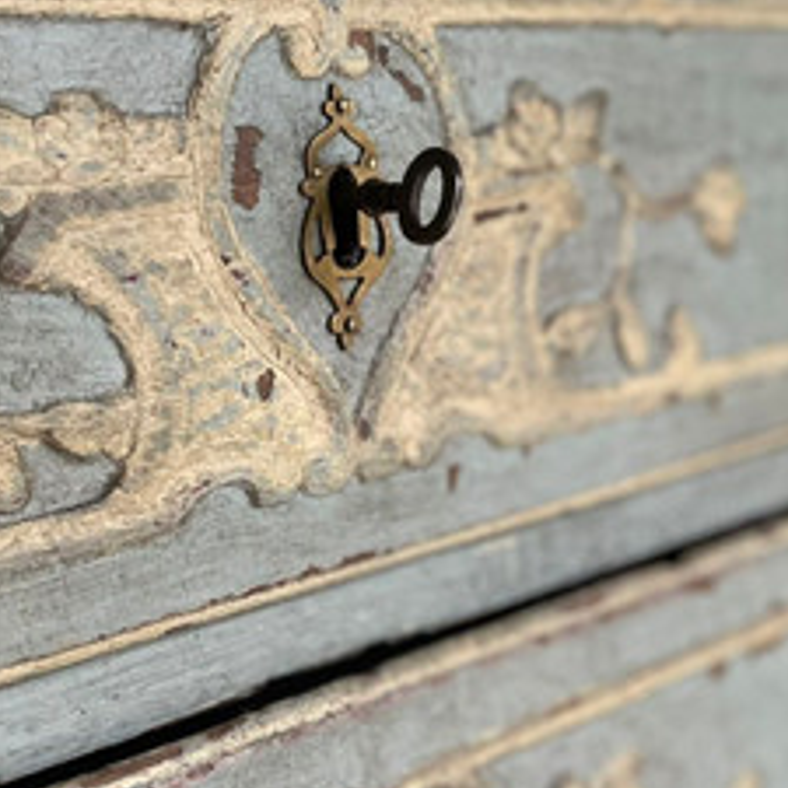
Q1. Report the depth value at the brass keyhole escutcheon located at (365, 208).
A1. 88.2 centimeters.

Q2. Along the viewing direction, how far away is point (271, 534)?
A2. 89.7 centimeters.

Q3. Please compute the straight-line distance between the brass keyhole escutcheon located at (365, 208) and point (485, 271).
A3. 8.4 centimeters.

